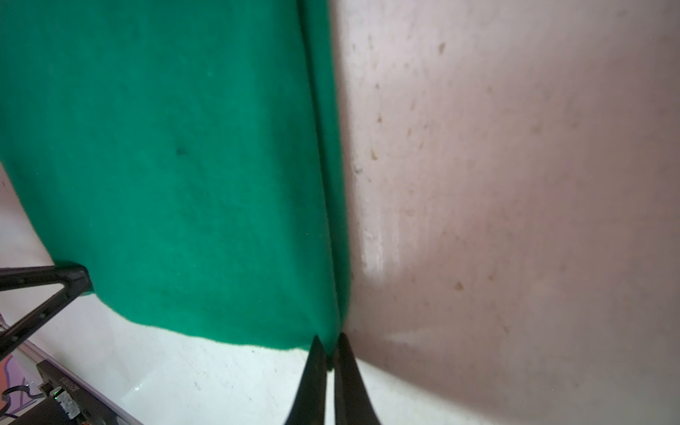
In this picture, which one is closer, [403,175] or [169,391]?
[403,175]

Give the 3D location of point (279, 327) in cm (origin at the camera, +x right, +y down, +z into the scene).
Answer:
(-2.2, 4.9, 10.6)

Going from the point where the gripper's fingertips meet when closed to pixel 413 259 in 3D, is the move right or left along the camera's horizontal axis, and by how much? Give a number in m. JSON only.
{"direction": "right", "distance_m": 0.027}

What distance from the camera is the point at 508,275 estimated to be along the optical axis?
6.5 centimetres

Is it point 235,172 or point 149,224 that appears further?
point 149,224

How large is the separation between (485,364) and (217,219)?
0.329 ft

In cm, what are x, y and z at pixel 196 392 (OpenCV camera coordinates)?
(-9.5, 12.2, 17.0)

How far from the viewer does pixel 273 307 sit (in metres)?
0.102

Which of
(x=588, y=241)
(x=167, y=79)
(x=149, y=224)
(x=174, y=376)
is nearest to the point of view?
(x=588, y=241)

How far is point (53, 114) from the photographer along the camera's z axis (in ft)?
0.368

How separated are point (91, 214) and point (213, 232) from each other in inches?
3.77

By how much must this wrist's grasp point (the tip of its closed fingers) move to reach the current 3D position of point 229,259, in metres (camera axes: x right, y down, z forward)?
(-0.039, -0.032, 0.000)

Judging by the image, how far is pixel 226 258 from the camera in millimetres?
95

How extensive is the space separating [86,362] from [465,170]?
41.7 centimetres

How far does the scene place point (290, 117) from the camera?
69mm

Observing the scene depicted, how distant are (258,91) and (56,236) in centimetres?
21.5

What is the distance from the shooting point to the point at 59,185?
13.6cm

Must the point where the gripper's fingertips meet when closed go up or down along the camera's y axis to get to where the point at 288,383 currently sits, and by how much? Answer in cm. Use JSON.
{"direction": "down", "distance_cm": 3.2}

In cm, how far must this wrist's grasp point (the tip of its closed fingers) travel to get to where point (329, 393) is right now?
3.0

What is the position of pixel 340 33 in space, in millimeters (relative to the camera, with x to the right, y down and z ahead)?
(3, -43, 62)

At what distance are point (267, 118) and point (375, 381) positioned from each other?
101 millimetres

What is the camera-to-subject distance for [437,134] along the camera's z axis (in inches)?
2.42

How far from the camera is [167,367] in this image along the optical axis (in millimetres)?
178

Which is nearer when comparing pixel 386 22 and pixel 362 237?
pixel 386 22

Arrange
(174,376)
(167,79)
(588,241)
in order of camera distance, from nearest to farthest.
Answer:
(588,241) < (167,79) < (174,376)

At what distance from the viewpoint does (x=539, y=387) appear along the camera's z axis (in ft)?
0.228

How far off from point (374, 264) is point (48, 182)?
0.640 feet
